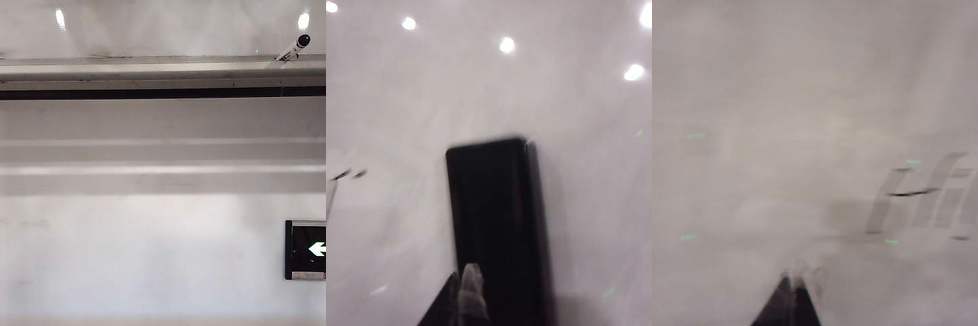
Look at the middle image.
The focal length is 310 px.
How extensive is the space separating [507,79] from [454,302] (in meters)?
0.136

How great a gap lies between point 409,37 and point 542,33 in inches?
3.57

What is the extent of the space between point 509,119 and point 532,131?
0.64 inches

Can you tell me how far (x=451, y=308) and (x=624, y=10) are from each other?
6.46 inches

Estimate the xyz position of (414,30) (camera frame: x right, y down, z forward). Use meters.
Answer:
(-0.050, -0.089, 0.208)

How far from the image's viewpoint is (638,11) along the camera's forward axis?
0.160 m

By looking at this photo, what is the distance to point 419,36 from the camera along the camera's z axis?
20.7 centimetres

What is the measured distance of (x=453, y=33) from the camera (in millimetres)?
198

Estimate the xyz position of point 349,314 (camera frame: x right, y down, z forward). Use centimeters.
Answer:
(-10.3, 11.2, 22.8)

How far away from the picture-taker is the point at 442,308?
0.262 feet

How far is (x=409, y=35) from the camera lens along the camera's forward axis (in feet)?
0.687

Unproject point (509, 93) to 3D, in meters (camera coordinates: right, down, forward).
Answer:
(0.012, -0.042, 0.184)

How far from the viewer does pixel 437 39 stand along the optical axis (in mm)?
202

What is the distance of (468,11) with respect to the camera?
19.4cm

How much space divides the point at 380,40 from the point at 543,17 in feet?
0.377

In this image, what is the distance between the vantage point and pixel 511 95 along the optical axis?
184 mm

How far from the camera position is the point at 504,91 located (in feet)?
0.609
